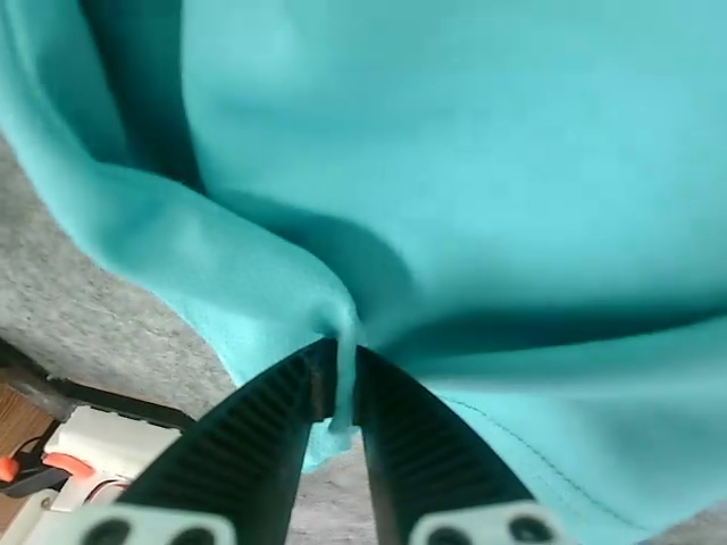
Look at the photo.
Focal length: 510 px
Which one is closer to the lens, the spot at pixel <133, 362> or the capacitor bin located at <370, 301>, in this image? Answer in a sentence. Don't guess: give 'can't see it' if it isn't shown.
can't see it
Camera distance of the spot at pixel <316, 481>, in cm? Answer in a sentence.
Its depth is about 22.8 cm.
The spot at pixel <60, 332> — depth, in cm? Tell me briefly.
Depth: 19.2 cm.
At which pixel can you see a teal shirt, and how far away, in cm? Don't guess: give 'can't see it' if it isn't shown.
<453, 149>, 9.6 cm
